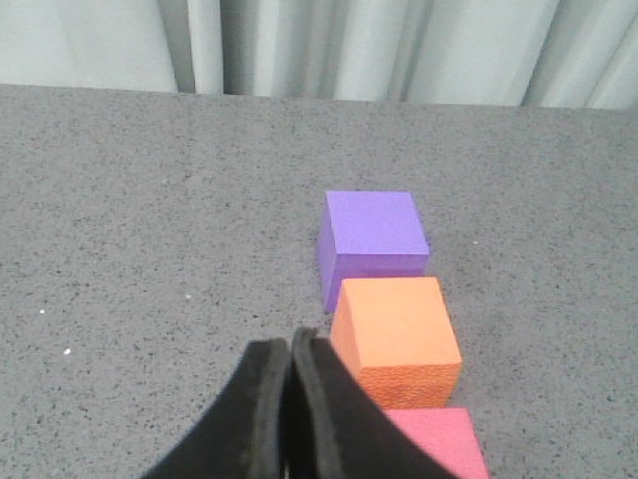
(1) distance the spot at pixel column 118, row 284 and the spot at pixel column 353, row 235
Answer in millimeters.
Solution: About 165 millimeters.
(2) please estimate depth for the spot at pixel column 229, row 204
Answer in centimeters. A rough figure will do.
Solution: About 50 centimeters from the camera.
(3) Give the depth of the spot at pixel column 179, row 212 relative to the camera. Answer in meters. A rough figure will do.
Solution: It's 0.49 meters away.
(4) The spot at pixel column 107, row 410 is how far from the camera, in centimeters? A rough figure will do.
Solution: Around 36 centimeters.
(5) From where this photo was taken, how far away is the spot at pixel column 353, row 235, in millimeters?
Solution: About 407 millimeters from the camera.
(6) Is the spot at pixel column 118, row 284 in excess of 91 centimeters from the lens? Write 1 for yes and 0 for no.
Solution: 0
